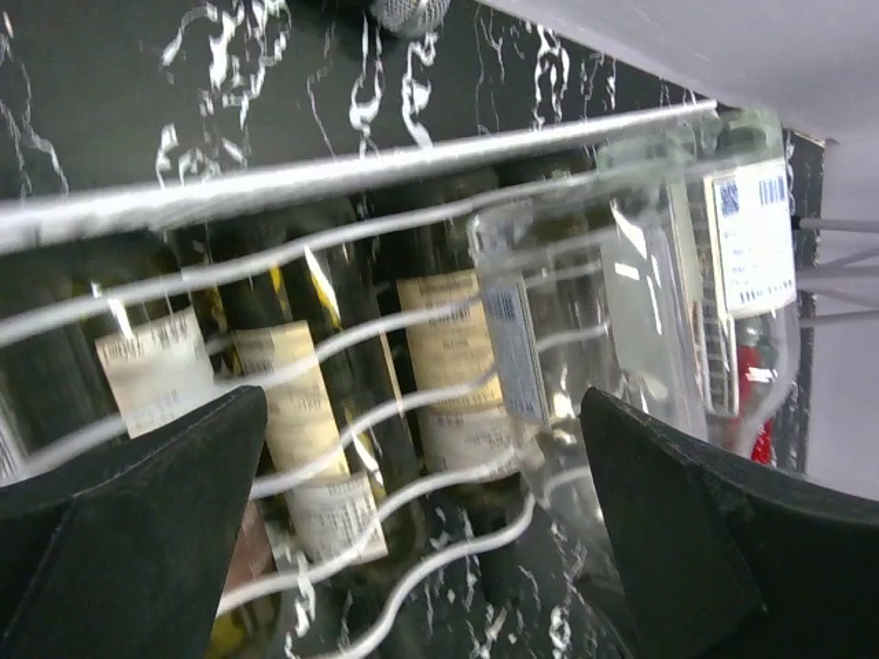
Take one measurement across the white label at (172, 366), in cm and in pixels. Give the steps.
Real size ≈ 3.8 cm
Endpoints: (112, 390), (206, 354)
Size in pixels = sqrt((206 - 112)^2 + (390 - 354)^2) = 101 px
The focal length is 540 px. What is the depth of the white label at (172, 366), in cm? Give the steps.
Distance from the camera = focal length * real size / size in pixels = 540 * 3.8 / 101 = 20.3 cm
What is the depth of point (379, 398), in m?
0.274
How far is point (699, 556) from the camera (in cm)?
8.6
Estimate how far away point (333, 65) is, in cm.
32.3
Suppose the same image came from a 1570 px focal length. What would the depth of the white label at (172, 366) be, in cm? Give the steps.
Distance from the camera = focal length * real size / size in pixels = 1570 * 3.8 / 101 = 59.1 cm
